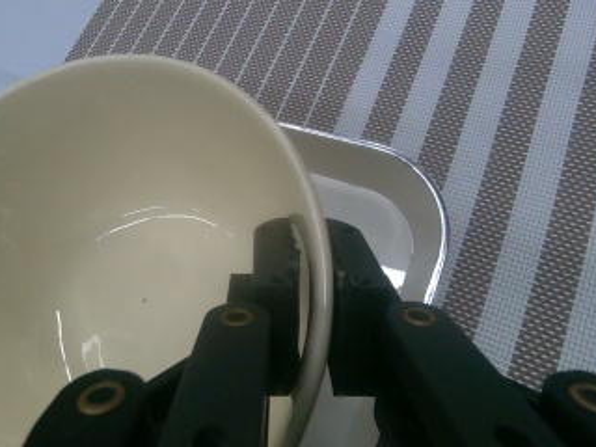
(1) What's farther from the viewpoint: pixel [565, 287] or pixel [338, 88]?
Solution: I think pixel [338, 88].
(2) What's farther from the viewpoint: pixel [259, 317] or pixel [509, 256]?
Solution: I think pixel [509, 256].
(3) 0.08 m — is pixel [159, 298] closer than that to the camera?
Solution: no
